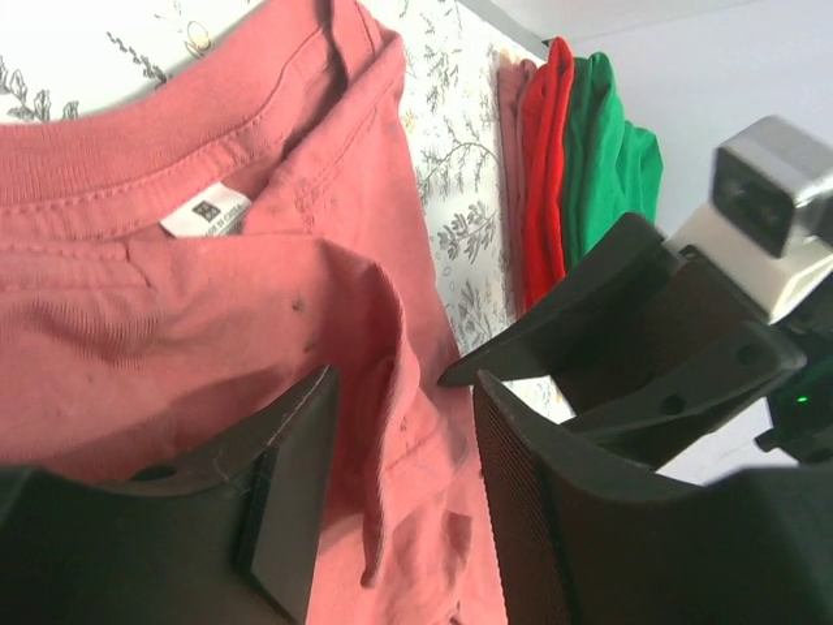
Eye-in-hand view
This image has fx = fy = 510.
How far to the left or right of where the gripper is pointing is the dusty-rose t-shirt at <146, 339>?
5.4 cm left.

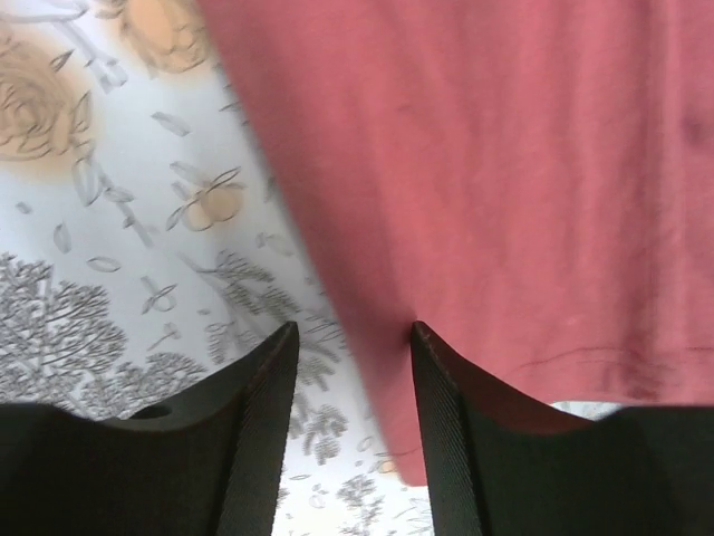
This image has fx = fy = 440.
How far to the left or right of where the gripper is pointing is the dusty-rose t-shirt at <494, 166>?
4.7 cm right.

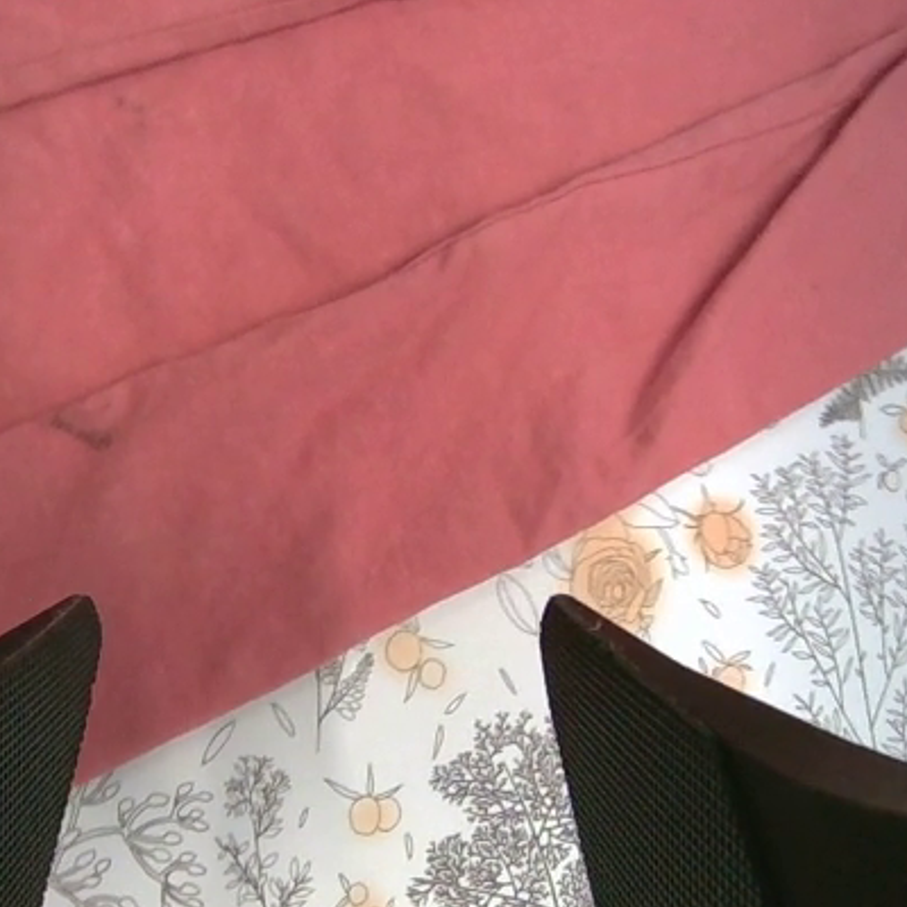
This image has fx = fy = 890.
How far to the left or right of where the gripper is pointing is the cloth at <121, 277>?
5.2 cm left.

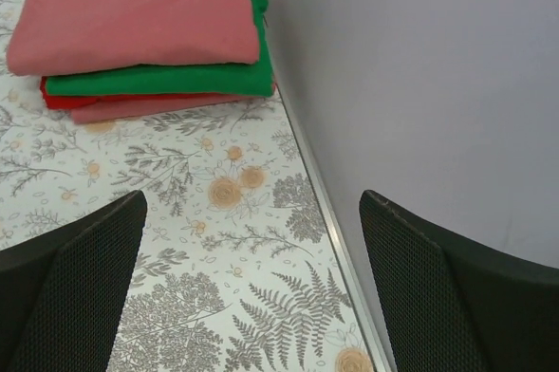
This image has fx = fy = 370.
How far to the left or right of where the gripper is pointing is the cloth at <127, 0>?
14.5 cm left.

